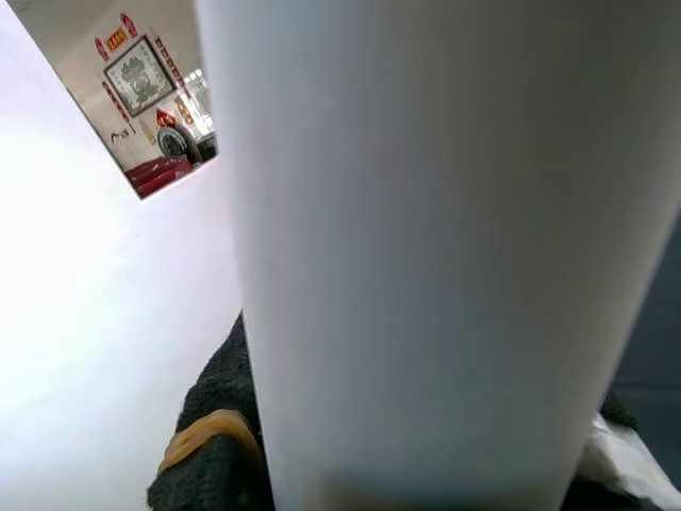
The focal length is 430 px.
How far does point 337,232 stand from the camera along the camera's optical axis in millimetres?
54

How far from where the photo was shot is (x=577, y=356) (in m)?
0.058

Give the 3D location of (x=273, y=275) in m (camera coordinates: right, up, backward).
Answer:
(-0.010, -0.004, -0.061)

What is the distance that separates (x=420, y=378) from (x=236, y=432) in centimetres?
3.2

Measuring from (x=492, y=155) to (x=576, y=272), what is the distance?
0.058 feet

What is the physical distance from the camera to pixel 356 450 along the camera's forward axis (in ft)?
0.216

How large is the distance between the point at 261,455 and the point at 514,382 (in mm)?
41

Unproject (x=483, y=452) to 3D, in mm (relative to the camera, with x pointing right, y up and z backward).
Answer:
(21, -31, -64)

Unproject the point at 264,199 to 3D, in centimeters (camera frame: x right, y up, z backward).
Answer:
(-1.1, 0.7, -6.1)

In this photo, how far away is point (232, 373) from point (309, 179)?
0.040m

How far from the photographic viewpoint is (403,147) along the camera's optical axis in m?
0.050

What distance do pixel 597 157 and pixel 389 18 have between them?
0.122 feet

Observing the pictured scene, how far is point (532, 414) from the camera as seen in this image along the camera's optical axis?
62 mm

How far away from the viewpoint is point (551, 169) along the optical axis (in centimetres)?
5.0

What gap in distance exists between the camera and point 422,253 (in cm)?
5.3

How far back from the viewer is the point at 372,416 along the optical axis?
0.207 feet

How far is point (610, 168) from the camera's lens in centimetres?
4.9
